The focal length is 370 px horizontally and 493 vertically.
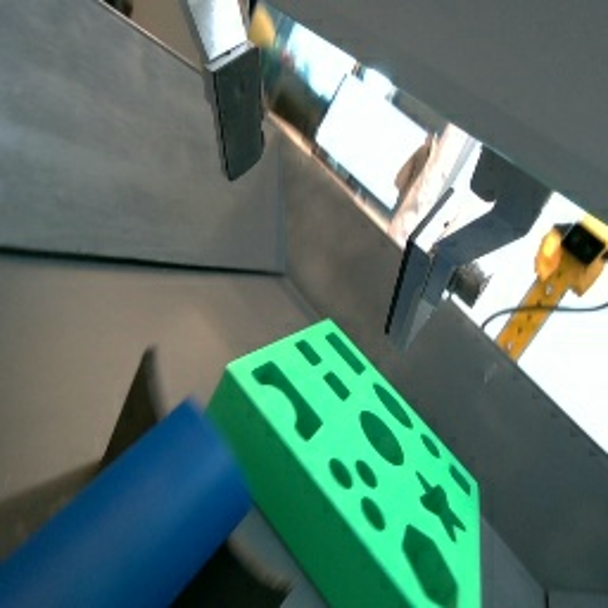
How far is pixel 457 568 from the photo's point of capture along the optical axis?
0.29m

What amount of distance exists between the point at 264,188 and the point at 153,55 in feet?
0.75

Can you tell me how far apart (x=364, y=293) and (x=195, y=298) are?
0.911 ft

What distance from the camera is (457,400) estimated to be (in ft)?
1.73

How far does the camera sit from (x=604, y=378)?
801 millimetres

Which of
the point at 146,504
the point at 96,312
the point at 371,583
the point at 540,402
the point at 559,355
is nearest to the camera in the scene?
the point at 146,504

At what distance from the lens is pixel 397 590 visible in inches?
9.46

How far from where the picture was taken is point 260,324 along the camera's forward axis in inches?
18.92

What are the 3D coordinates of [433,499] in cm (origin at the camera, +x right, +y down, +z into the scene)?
(13.7, 14.8, 37.0)

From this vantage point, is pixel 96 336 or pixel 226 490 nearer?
pixel 226 490

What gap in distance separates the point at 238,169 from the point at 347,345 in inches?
13.03

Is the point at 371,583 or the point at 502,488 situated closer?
the point at 371,583

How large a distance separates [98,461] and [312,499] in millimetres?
141

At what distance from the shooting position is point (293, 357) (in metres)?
0.36

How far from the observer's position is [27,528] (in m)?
0.18

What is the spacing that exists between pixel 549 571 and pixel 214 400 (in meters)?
0.46

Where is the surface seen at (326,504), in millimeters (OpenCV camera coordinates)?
(21, 105, 258)

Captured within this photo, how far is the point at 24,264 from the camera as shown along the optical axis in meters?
0.30

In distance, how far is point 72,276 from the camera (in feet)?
1.07

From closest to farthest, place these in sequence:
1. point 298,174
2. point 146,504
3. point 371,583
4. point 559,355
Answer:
point 146,504
point 371,583
point 298,174
point 559,355

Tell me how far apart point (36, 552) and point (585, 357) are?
100.7 centimetres

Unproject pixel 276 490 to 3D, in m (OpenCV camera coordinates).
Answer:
(-0.015, 0.104, 0.275)

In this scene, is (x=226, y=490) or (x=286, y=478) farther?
(x=286, y=478)
